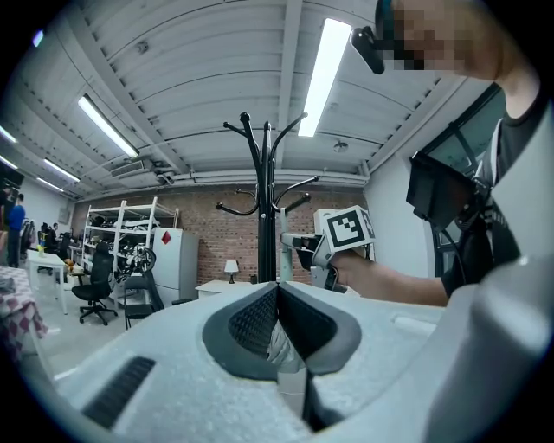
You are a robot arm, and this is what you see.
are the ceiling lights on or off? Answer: on
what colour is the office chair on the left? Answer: black
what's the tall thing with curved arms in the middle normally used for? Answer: hanging coats and hats
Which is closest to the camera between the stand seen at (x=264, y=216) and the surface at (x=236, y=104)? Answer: the stand seen at (x=264, y=216)
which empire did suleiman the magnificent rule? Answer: suleiman the magnificent ruled the ottoman empire.
